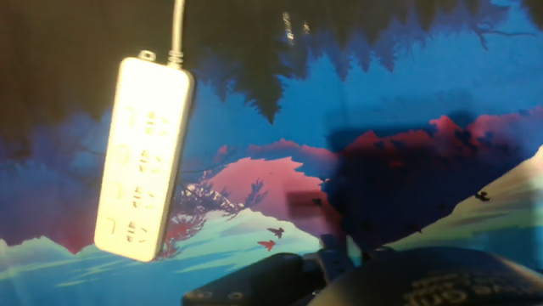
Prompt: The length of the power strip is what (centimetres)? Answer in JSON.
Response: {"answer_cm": 21.7}

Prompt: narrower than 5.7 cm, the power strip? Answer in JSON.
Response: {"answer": false}

